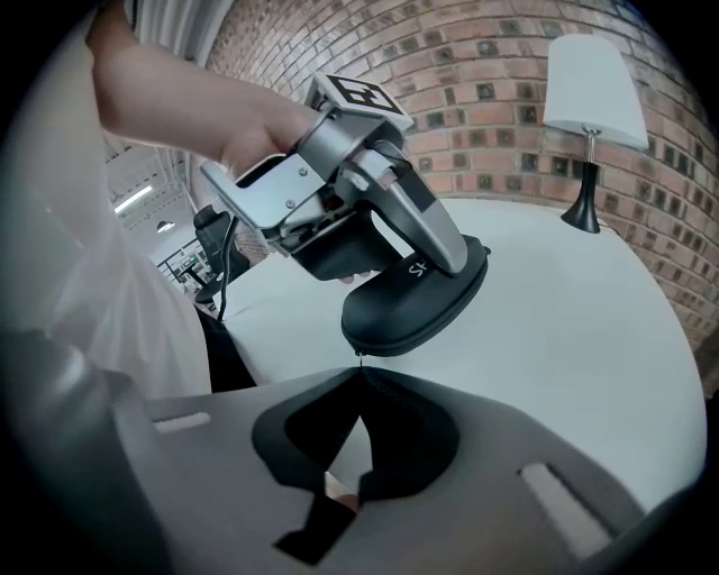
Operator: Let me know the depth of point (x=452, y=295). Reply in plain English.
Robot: Point (x=452, y=295) appears at a camera distance of 4.8 inches.
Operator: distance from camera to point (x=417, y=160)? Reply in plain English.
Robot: Measured from the camera, point (x=417, y=160) is 17.0 inches away.
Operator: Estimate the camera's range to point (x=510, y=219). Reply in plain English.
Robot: The camera sees point (x=510, y=219) at a depth of 10.8 inches.
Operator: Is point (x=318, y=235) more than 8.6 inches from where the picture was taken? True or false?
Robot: false
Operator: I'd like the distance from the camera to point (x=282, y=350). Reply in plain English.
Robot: Point (x=282, y=350) is at a depth of 6.7 inches.
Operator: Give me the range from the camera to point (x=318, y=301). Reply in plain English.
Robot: In camera coordinates, point (x=318, y=301) has a depth of 8.7 inches.
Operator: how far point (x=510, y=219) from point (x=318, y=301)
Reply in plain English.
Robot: Taking depth into account, point (x=510, y=219) and point (x=318, y=301) are 15.9 inches apart.
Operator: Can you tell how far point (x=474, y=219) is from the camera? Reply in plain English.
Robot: From the lens, point (x=474, y=219) is about 12.0 inches away.
